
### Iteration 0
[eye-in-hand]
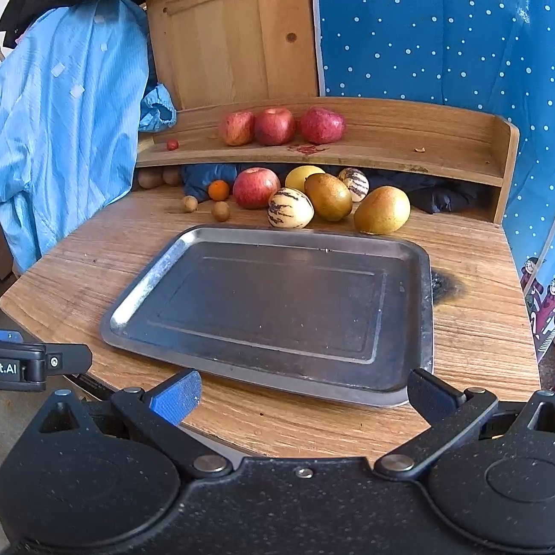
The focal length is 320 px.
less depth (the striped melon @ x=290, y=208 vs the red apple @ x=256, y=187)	striped melon

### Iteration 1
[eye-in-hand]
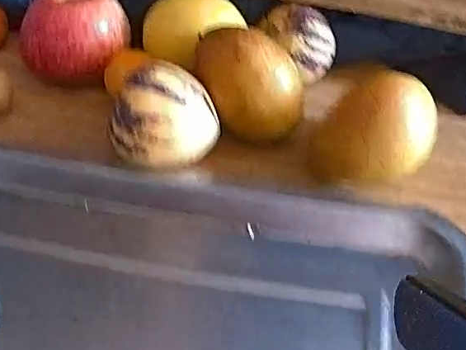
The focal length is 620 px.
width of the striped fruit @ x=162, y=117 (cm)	5.3

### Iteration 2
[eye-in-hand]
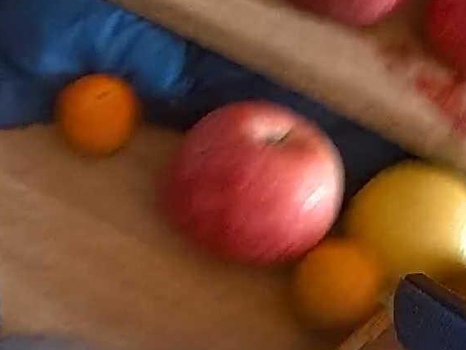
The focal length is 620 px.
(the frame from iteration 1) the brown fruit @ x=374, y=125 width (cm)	7.0
